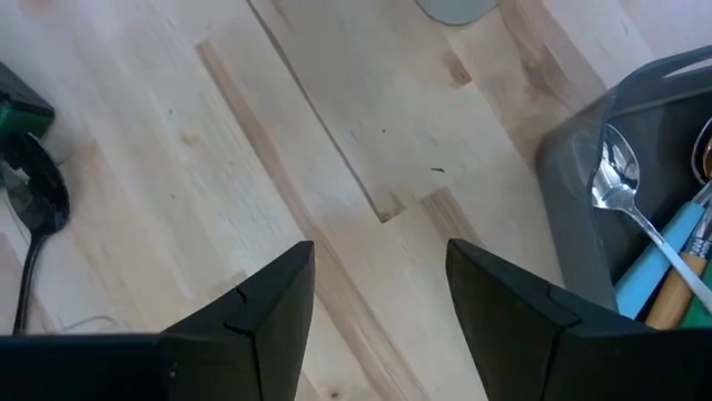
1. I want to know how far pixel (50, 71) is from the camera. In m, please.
0.237 metres
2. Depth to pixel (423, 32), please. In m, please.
0.211 metres
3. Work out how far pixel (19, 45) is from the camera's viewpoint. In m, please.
0.240 metres
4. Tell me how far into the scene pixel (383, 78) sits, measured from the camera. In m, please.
0.213 metres
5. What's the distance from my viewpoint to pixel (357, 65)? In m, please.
0.215 metres
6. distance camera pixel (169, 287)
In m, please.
0.229 metres
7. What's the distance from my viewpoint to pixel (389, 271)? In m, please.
0.214 metres
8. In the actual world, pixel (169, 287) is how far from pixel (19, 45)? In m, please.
0.191 metres
